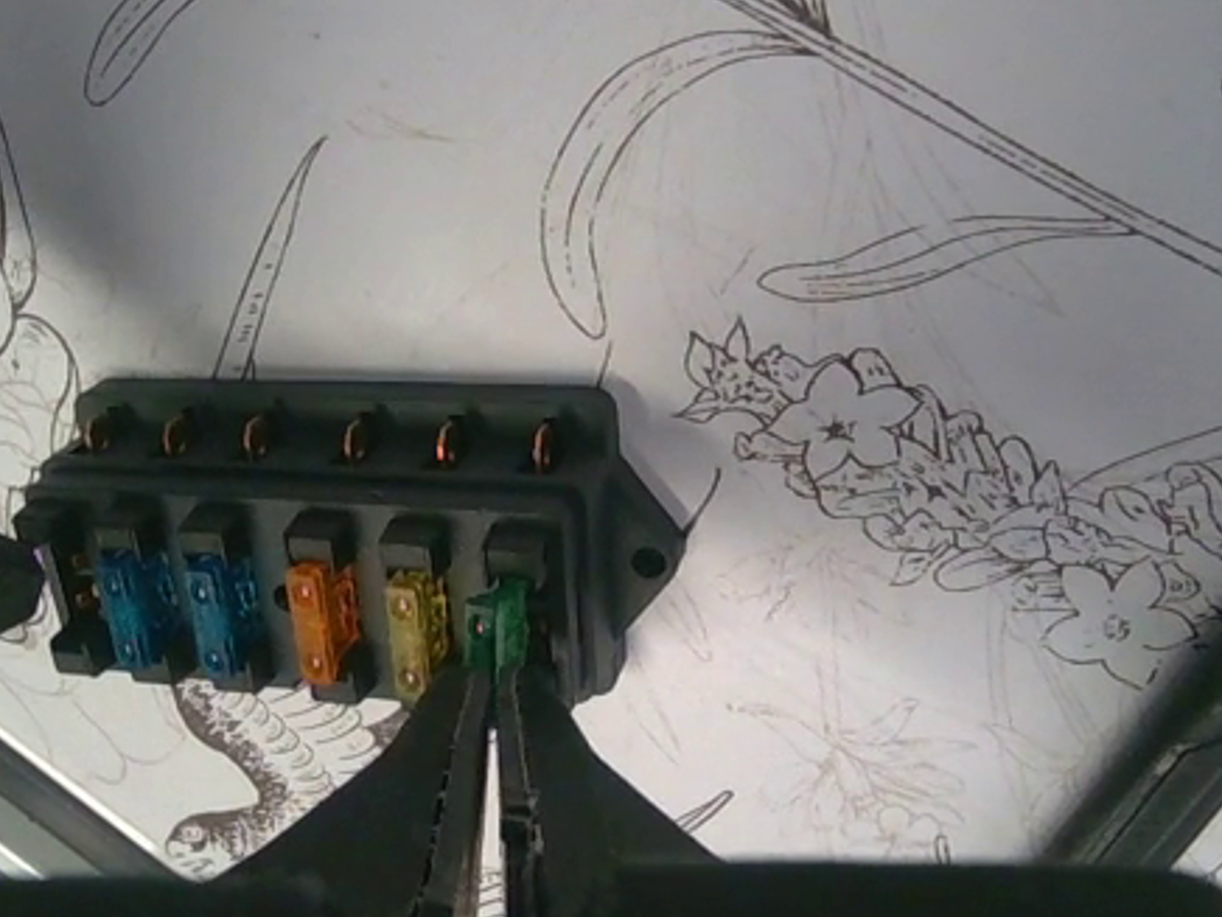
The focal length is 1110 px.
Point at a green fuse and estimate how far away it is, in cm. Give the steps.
Pixel: (494, 612)
Opposite edges: (497, 581), (497, 671)
Size in pixels = 671 - 581 = 90 px
Physical size ~ 1.3 cm
Distance from the camera = focal length * physical size / size in pixels = 1110 * 1.3 / 90 = 16.0 cm
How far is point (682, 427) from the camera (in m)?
0.170
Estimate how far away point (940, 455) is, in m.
0.161
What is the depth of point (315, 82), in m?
0.162
